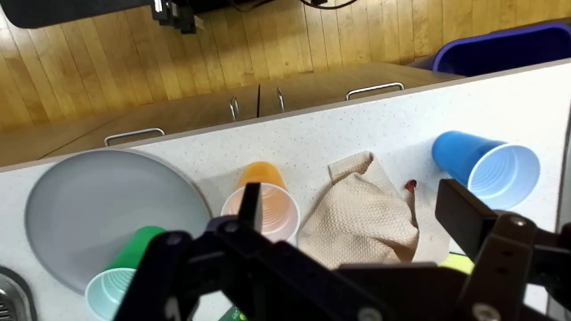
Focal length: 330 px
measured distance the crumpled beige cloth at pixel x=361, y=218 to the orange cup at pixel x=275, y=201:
130 millimetres
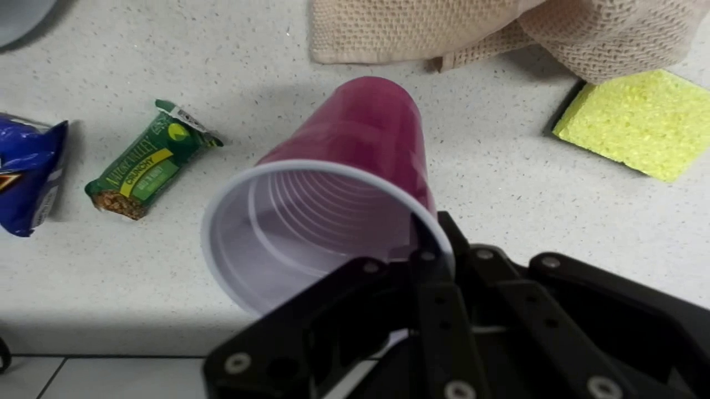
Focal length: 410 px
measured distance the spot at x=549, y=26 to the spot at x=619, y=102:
108 millimetres
